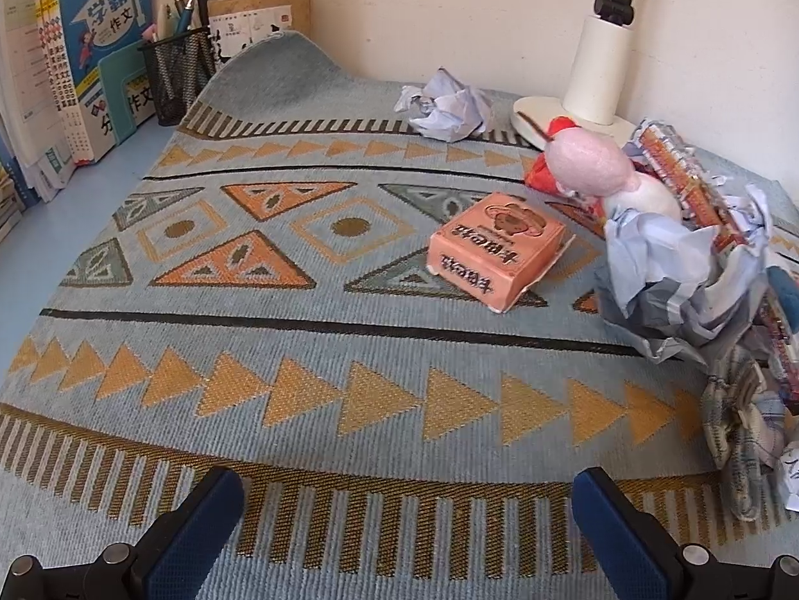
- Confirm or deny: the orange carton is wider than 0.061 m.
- No
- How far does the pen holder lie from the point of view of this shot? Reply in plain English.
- Its depth is about 0.253 m.
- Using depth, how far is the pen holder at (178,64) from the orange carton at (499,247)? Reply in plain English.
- Roughly 0.359 m in a straight line.
